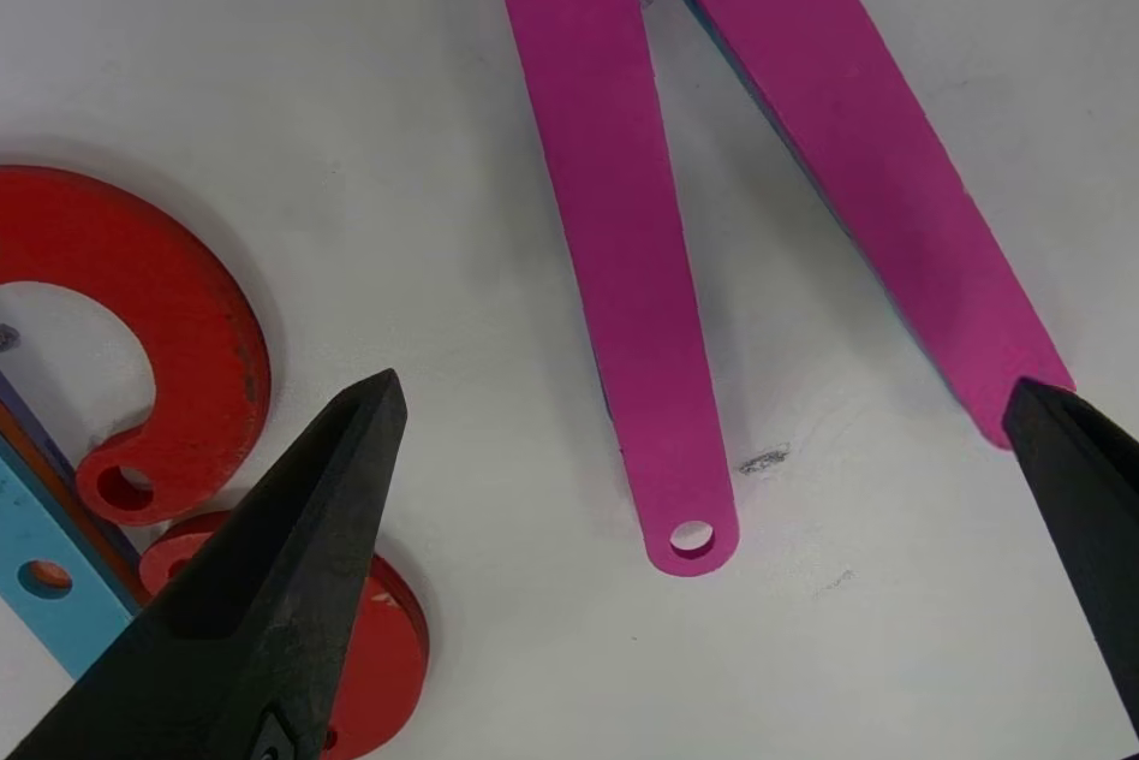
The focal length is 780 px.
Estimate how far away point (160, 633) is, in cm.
7.2
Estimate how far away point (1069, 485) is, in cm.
10.4
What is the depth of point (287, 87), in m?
0.127
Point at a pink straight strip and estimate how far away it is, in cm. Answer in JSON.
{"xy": [805, 46], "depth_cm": 12.3}
